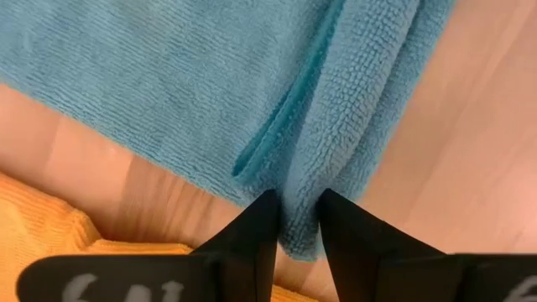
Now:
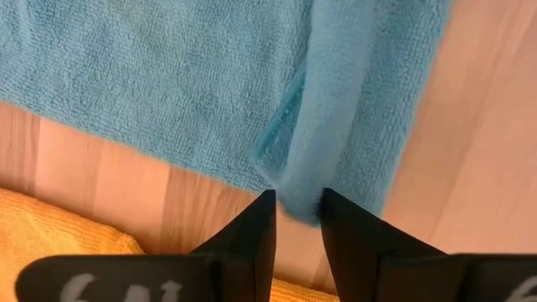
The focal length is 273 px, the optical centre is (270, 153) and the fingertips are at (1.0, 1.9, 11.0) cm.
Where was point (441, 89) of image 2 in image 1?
[422, 103]
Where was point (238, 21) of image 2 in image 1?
[228, 19]
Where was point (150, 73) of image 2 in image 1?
[126, 54]
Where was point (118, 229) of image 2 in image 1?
[69, 203]
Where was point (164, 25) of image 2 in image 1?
[149, 6]
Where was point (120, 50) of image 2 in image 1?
[95, 22]
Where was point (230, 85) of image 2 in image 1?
[210, 84]
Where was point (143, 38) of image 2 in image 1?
[123, 15]
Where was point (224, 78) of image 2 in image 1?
[205, 75]
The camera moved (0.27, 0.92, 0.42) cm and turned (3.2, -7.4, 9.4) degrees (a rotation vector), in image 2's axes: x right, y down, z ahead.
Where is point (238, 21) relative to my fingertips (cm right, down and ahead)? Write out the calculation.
In image 1: (228, 19)
Lens distortion: small
Corrected for the turn = (228, 19) rotated by (-3.2, 7.4, -9.4) degrees = (245, 45)
Shift in y = 45 - 21 = 24 px
Pixels from centre = 45 - 153 = -108 px
Depth = (focal length · move down - pixels from centre · move ahead) / shift = (273 · 0.92 - (-108) · 0.42) / 24 = (251.16 - (-45.36)) / 24 = 296.52 / 24 = 12.4 cm
Right of the camera = (x - centre x) · depth / focal length = (238 - 270) · 12.4 / 273 = -1.5 cm
Down from the camera = (y - centre y) · depth / focal length = (21 - 153) · 12.4 / 273 = -6.0 cm
From the fingertips = (right, down, depth) - fingertips = (-1.5, -6.0, 12.4) - (1.0, 1.9, 11.0) = (-2.5, -7.9, 1.4) cm
Between the fingers? no
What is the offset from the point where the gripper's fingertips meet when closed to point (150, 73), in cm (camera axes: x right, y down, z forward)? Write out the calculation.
In image 1: (126, 54)
Lens distortion: small
Corrected for the turn = (126, 54) rotated by (-3.2, 7.4, -9.4) degrees = (158, 96)
Shift in y = 96 - 73 = 23 px
Pixels from centre = 96 - 153 = -57 px
Depth = (focal length · move down - pixels from centre · move ahead) / shift = (273 · 0.92 - (-57) · 0.42) / 23 = (251.16 - (-23.94)) / 23 = 275.1 / 23 = 12.0 cm
Right of the camera = (x - centre x) · depth / focal length = (150 - 270) · 12.0 / 273 = -5.3 cm
Down from the camera = (y - centre y) · depth / focal length = (73 - 153) · 12.0 / 273 = -3.5 cm
From the fingertips = (right, down, depth) - fingertips = (-5.3, -3.5, 12.0) - (1.0, 1.9, 11.0) = (-6.3, -5.4, 1.0) cm
Between the fingers? no
